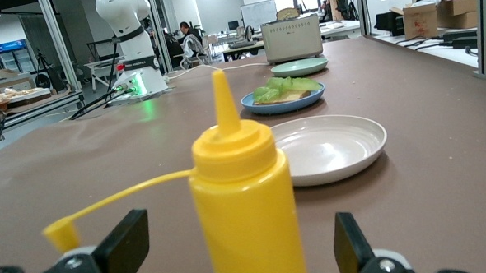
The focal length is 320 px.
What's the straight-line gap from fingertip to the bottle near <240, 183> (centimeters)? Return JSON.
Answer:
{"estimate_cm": 4.1}
